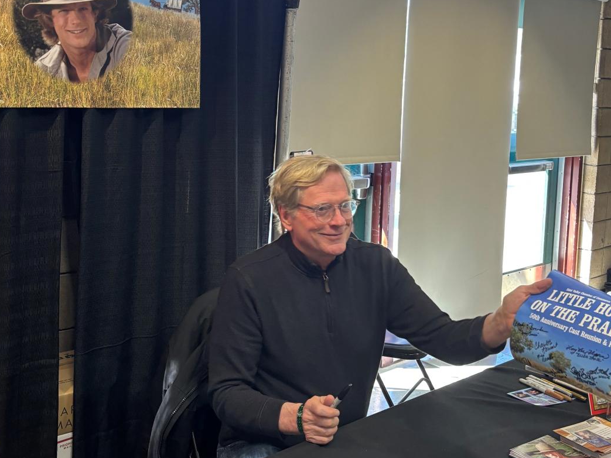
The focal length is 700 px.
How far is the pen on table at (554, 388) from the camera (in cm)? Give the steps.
Edge pixels: (526, 377), (575, 397)
True span ≈ 13.2 cm
Span in pixels = √((575 − 526)² + (397 − 377)²) = 53 px
Depth = focal length × true span / span in pixels = 700 × 13.2 / 53 = 174.3 cm
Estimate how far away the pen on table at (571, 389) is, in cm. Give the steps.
Edge pixels: (550, 382), (587, 397)
True span ≈ 9.8 cm
Span in pixels = √((587 − 550)² + (397 − 382)²) = 40 px
Depth = focal length × true span / span in pixels = 700 × 9.8 / 40 = 171.5 cm
